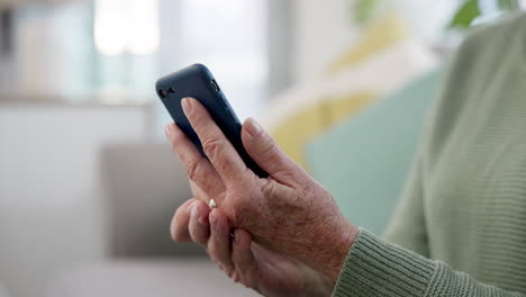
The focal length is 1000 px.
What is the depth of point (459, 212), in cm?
110.1
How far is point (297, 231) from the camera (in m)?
0.91
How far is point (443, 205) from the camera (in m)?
1.11
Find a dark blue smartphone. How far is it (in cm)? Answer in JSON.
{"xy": [210, 100], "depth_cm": 89.2}
